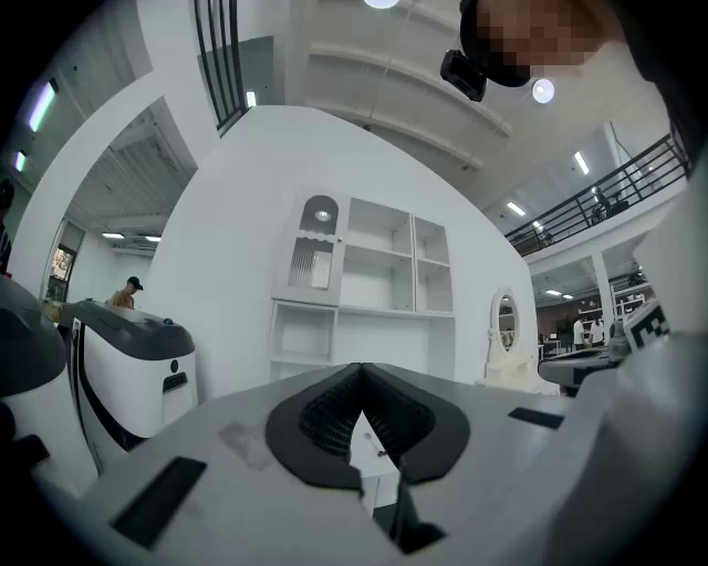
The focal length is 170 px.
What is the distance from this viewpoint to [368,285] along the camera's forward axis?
104.1 cm

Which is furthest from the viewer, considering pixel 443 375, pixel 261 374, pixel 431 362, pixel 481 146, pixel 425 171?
pixel 481 146

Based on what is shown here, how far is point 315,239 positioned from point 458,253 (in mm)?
1216

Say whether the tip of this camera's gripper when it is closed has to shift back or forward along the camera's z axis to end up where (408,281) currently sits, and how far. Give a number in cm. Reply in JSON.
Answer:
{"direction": "forward", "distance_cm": 79.1}

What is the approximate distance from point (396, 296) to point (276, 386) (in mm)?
980

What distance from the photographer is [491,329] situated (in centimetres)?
121.8

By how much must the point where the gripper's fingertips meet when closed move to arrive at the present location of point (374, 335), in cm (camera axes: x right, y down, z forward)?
(9.4, 27.1, 88.2)

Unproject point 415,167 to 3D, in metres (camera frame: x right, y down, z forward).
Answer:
(0.608, -1.221, 1.511)

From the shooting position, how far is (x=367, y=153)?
4.545 feet

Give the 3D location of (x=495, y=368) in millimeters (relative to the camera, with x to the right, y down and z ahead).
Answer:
(1116, 702, 1043)

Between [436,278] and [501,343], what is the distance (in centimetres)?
94.5

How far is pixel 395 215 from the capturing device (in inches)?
39.79

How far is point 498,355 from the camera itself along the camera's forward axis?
114.6 centimetres

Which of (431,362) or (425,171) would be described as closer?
(431,362)

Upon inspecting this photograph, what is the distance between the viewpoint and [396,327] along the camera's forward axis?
1.038 meters

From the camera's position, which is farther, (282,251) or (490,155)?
(490,155)

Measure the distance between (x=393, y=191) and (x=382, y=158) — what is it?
0.459 meters

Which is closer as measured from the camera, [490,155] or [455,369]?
[455,369]

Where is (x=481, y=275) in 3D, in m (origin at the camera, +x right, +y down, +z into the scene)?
(1.159, -0.065, 1.356)

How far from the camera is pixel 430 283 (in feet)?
3.693

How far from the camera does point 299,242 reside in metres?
0.741

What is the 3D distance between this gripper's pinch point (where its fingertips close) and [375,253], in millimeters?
813

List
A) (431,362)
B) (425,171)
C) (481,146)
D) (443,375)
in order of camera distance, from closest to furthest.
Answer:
(443,375) < (431,362) < (425,171) < (481,146)

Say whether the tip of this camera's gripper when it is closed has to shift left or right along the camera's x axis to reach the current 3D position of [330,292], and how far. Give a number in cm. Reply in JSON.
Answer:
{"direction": "left", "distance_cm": 12.8}

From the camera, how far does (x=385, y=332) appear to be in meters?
1.014

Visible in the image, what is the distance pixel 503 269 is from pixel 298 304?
81.52 inches

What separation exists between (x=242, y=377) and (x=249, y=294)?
0.478 m
